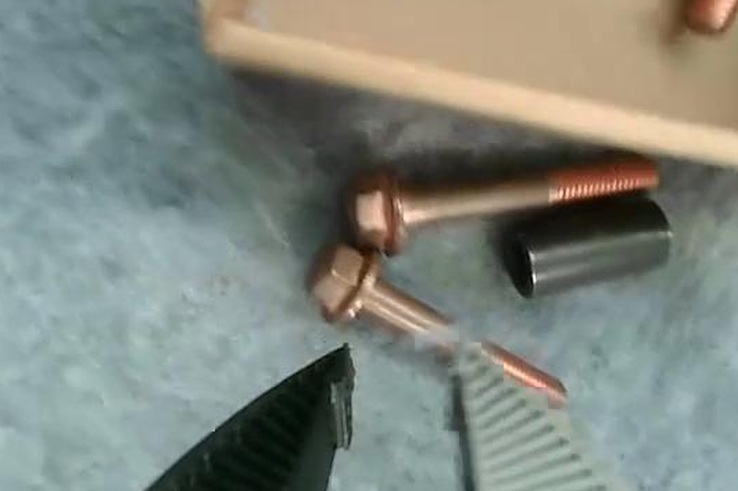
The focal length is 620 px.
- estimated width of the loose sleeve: 20mm
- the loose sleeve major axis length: 41mm
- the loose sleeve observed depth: 150mm
